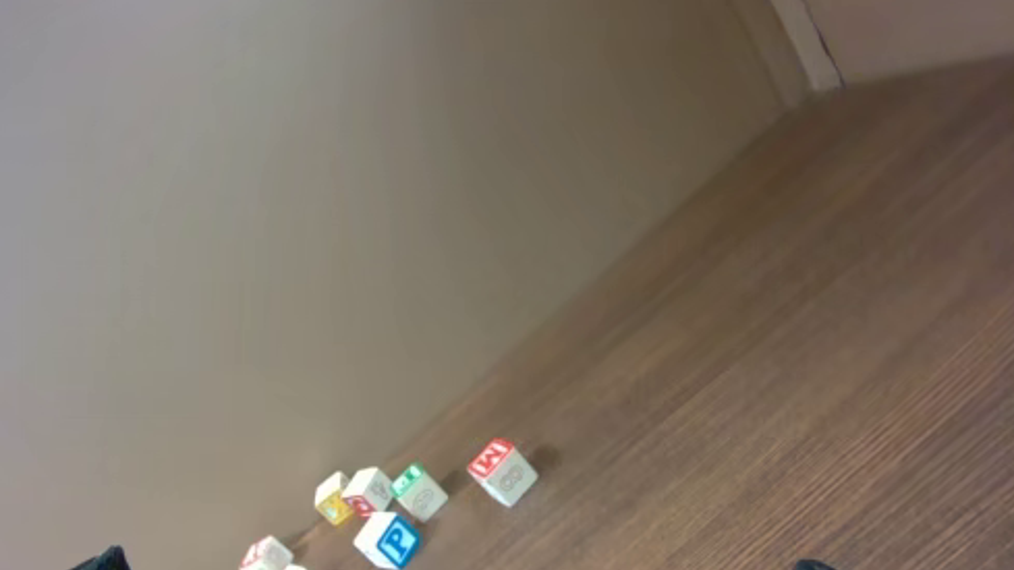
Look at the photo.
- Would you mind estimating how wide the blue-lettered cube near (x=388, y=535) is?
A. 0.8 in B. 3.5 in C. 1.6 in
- C.
